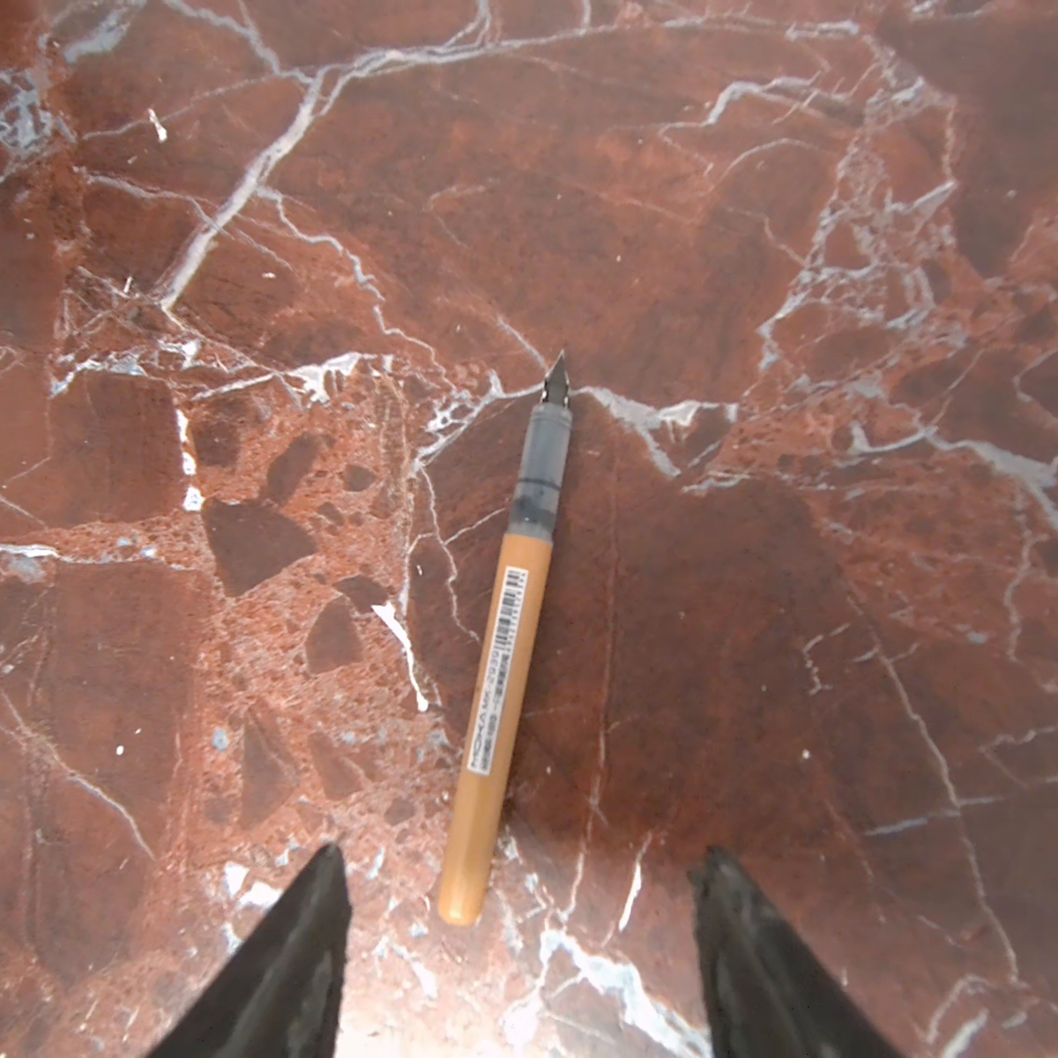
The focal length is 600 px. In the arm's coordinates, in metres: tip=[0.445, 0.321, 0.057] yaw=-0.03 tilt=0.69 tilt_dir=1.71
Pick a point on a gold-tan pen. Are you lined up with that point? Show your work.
Gold-tan pen: at (526, 548)
Spot straight below the gripper: (534, 810)
Offset right in the image: about 0.000 m
Offset up in the image: about 0.055 m
Image right, in the arm's axes = (cos(yaw), sin(yaw)) = (cos(-0.03), sin(-0.03)) = (1.000, -0.030)
Image up, in the arm's axes = (-sin(yaw), cos(yaw)) = (0.030, 1.000)
Move = offset right * image right + offset up * image up = 0.000 * (1.000, -0.030) + 0.055 * (0.030, 1.000) = (0.002, 0.055) m
Target = tip + move = (0.445, 0.321) + (0.002, 0.055) = (0.447, 0.376) m
Length of the move = sqrt(0.002^2 + 0.055^2) = 0.055 m
Lined up (within 0.02 m)? 0.055 >= 0.02, so no
